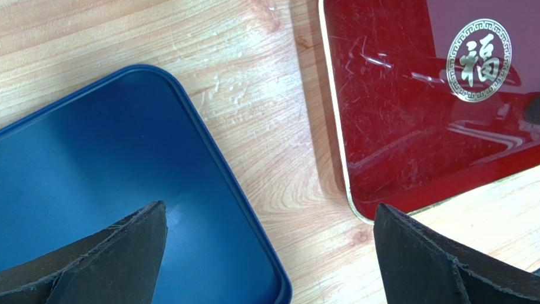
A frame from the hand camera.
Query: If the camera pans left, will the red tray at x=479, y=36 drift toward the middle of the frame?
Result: no
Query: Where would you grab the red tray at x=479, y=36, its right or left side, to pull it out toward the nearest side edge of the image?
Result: right
